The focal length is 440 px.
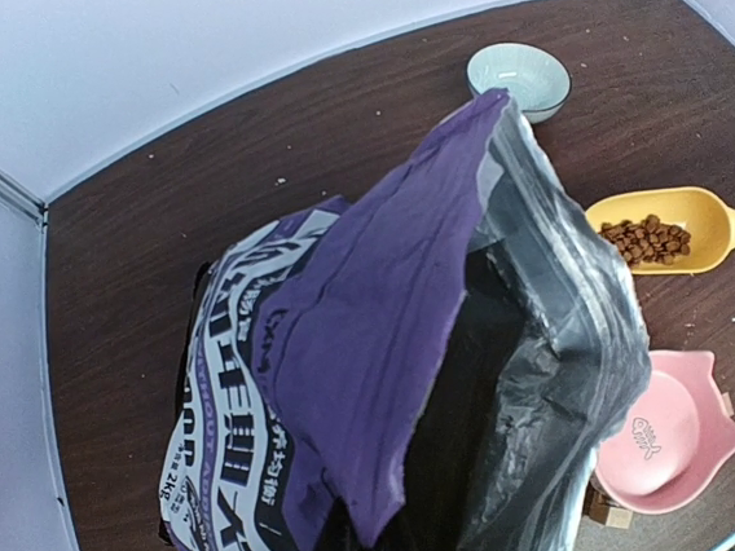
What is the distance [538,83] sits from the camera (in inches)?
16.92

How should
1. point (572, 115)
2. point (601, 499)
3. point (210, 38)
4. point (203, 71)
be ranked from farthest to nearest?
point (203, 71)
point (210, 38)
point (572, 115)
point (601, 499)

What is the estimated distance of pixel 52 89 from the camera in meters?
0.434

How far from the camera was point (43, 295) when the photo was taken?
18.76 inches

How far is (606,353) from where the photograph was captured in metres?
0.138

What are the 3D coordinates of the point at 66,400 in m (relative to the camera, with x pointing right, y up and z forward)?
(-0.351, -0.143, 0.411)

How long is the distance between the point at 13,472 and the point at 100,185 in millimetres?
401

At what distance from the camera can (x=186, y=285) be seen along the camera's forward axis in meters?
0.440

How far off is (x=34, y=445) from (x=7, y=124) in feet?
1.412

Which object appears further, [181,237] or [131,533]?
[181,237]

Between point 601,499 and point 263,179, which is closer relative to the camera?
point 601,499

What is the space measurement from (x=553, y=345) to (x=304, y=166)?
38.3 centimetres

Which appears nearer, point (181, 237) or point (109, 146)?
point (181, 237)

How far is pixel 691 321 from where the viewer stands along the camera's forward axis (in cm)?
33.8

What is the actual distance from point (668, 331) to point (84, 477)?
61.4 cm

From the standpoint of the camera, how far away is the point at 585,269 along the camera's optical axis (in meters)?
0.141

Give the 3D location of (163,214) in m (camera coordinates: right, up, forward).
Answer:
(-0.246, 0.076, 0.485)

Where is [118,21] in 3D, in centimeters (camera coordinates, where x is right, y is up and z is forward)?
(-29.7, 30.9, 40.6)

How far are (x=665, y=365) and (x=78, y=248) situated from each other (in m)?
0.670

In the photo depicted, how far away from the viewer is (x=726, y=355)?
318mm

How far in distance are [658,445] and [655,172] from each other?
0.956 ft

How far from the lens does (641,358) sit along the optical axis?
0.132m

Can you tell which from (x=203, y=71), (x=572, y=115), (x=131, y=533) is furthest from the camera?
(x=203, y=71)
